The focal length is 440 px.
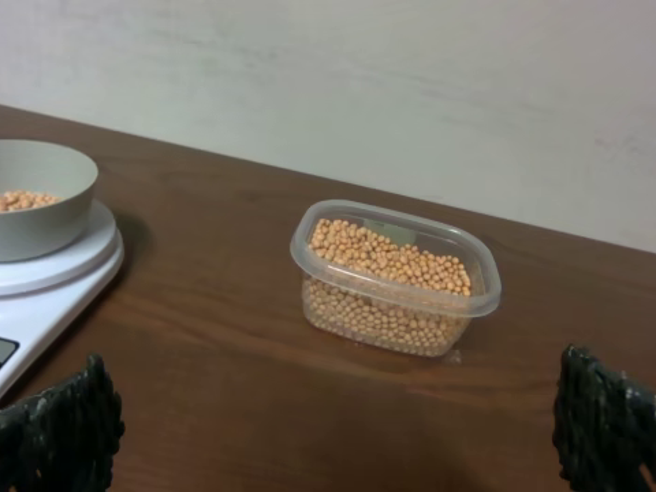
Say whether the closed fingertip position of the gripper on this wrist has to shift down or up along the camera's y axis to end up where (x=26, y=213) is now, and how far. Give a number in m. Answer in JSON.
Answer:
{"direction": "up", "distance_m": 0.055}

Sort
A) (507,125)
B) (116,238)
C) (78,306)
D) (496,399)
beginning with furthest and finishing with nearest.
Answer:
1. (507,125)
2. (116,238)
3. (496,399)
4. (78,306)

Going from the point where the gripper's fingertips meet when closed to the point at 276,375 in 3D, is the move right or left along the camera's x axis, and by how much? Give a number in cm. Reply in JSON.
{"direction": "left", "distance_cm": 3.6}

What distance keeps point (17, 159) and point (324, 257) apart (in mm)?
262

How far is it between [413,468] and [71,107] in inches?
24.87

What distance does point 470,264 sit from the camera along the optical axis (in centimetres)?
38.4

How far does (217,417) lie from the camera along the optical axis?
0.905ft

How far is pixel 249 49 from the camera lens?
0.556m

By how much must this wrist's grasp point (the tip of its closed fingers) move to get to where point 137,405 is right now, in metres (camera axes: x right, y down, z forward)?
(-0.118, 0.064, 0.178)

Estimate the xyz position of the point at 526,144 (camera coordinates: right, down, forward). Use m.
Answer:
(0.262, -0.134, 0.582)

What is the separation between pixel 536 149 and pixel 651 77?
5.83 inches

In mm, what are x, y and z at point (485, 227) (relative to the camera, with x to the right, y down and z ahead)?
(212, -25, 595)

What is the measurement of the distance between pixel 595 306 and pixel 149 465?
0.449m

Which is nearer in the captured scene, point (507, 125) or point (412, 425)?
point (412, 425)

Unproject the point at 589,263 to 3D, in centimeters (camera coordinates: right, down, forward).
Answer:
(33.2, 2.2, 55.9)

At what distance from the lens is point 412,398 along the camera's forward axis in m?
0.318

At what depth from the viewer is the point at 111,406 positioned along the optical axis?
94 millimetres

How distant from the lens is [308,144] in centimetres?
61.1

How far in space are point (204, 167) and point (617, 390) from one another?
568 millimetres

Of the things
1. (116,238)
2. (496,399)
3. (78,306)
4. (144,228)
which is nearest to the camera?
(78,306)

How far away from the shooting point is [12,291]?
0.290 meters

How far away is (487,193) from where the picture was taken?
622mm

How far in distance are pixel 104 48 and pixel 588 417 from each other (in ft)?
2.180

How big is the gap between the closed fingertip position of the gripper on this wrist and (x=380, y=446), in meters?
0.209

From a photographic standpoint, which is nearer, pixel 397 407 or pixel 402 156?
pixel 397 407

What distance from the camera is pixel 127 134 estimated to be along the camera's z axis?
2.059 ft

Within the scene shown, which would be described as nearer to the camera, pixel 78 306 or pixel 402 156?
pixel 78 306
